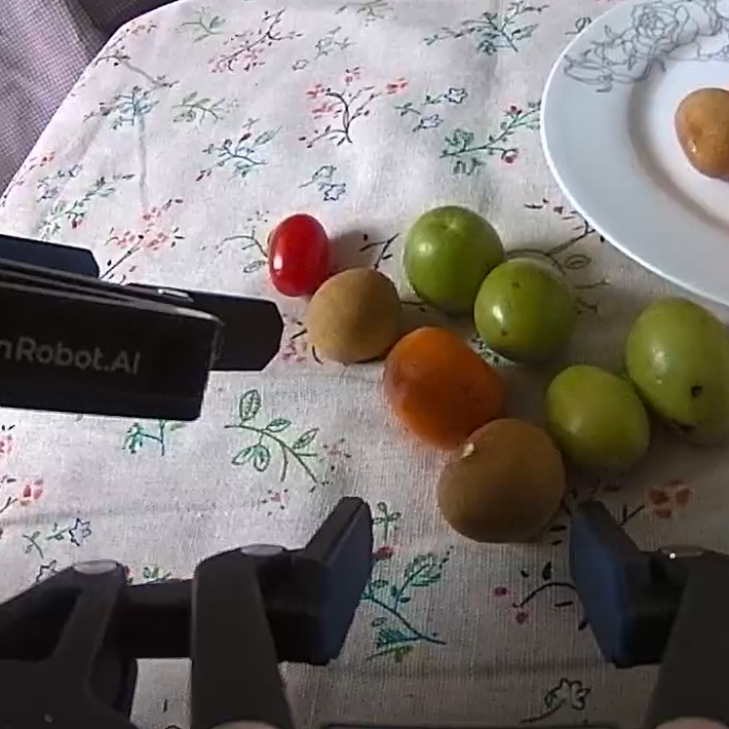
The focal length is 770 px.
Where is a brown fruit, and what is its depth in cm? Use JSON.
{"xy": [503, 483], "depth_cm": 16.9}
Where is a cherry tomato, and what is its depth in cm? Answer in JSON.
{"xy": [298, 246], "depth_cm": 24.9}
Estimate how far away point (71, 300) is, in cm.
11.6
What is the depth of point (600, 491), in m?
0.18
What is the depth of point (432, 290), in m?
0.22
